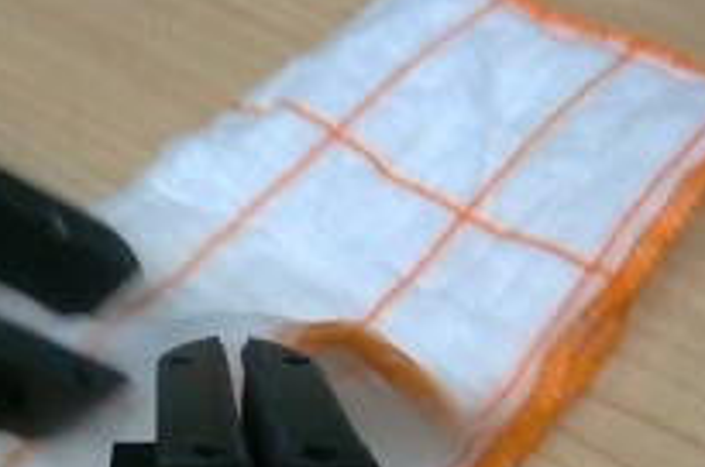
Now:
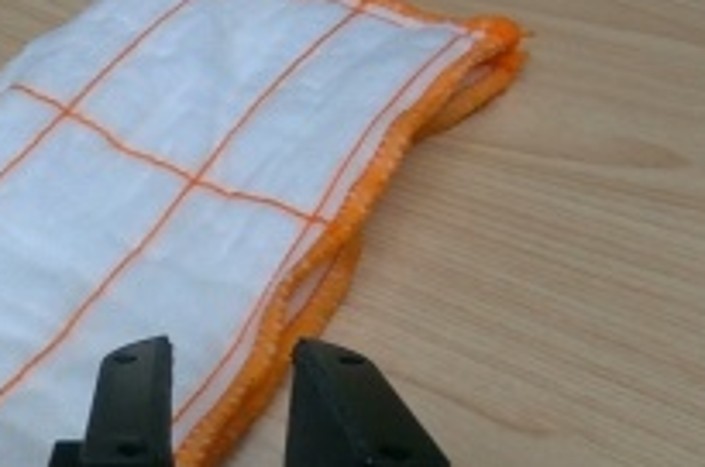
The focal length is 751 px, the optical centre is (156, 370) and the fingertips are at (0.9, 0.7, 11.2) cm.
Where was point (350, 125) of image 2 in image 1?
[634, 176]
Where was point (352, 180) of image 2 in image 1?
[636, 233]
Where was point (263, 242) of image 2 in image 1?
[540, 285]
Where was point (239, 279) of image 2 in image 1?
[516, 319]
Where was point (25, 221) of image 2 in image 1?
[299, 237]
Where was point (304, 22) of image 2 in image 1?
[570, 65]
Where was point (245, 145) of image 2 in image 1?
[517, 186]
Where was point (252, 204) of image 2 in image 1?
[527, 246]
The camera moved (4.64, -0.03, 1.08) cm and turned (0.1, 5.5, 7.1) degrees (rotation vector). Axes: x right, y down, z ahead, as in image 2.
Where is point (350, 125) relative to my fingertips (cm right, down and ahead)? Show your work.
In image 1: (634, 176)
Lens distortion: small
Without the rotation = (634, 176) rotated by (-0.1, -5.5, -7.1) degrees = (513, 137)
Disparity in x = 513 - 350 = 163 px
Pixels from centre = 513 - 156 = 357 px
Depth = (focal length * move right - pixels from centre * move ahead) / disparity = (751 * 4.64 - 357 * 1.08) / 163 = (3484.64 - 385.56) / 163 = 3099.08 / 163 = 19.0 cm
Right of the camera = (x - centre x) * depth / focal length = (350 - 156) * 19.0 / 751 = 4.9 cm
Down from the camera = (y - centre y) * depth / focal length = (125 - 370) * 19.0 / 751 = -6.2 cm
Offset = (right, down, depth) - fingertips = (4.9, -6.2, 19.0) - (0.9, 0.7, 11.2) = (4.0, -6.9, 7.8) cm
Between the fingers? no
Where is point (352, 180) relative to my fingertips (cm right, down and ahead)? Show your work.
In image 1: (636, 233)
Lens distortion: small
Without the rotation = (636, 233) rotated by (-0.1, -5.5, -7.1) degrees = (521, 191)
Disparity in x = 521 - 352 = 169 px
Pixels from centre = 521 - 156 = 365 px
Depth = (focal length * move right - pixels from centre * move ahead) / disparity = (751 * 4.64 - 365 * 1.08) / 169 = (3484.64 - 394.2) / 169 = 3090.44 / 169 = 18.3 cm
Right of the camera = (x - centre x) * depth / focal length = (352 - 156) * 18.3 / 751 = 4.8 cm
Down from the camera = (y - centre y) * depth / focal length = (180 - 370) * 18.3 / 751 = -4.6 cm
Offset = (right, down, depth) - fingertips = (4.8, -4.6, 18.3) - (0.9, 0.7, 11.2) = (3.9, -5.3, 7.1) cm
Between the fingers? no
